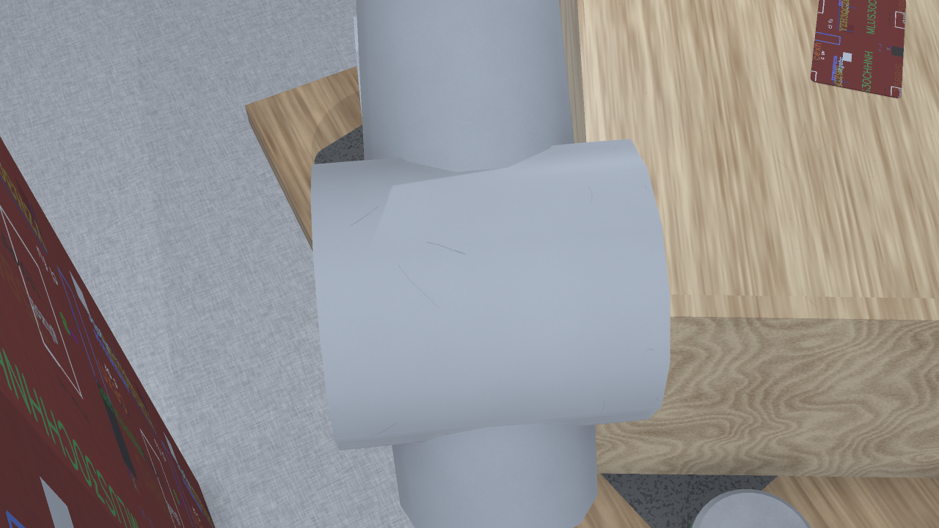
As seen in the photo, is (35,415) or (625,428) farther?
(625,428)

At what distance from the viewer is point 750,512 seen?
699 mm

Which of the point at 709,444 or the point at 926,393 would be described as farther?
the point at 709,444

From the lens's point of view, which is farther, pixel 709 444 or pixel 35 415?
pixel 709 444

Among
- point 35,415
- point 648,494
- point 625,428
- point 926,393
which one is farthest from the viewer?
point 648,494

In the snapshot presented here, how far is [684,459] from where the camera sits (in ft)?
2.377

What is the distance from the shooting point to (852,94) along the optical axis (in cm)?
63.7

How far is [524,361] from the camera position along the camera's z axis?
27.0 cm

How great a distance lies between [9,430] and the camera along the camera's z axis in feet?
1.444

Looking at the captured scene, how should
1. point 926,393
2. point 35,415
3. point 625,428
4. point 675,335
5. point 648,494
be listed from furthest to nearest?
1. point 648,494
2. point 625,428
3. point 926,393
4. point 675,335
5. point 35,415

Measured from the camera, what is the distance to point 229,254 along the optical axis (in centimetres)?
170.4

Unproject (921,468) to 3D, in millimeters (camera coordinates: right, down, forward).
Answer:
(313, 142, 736)

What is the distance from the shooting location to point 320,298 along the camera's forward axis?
26.3 cm

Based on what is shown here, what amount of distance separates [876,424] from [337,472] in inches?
38.30

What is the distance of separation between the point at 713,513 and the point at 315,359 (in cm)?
99.1

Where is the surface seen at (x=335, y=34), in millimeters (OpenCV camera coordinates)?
(-247, -424, 1960)

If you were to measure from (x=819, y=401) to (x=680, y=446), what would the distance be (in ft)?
0.335

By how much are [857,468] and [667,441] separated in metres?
0.147

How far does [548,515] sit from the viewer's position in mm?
307

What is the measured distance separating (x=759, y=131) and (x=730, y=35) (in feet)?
0.251

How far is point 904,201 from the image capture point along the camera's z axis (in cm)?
59.6

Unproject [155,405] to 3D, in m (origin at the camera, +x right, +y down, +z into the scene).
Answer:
(-0.463, 0.208, 1.564)

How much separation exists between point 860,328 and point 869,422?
13.0 cm
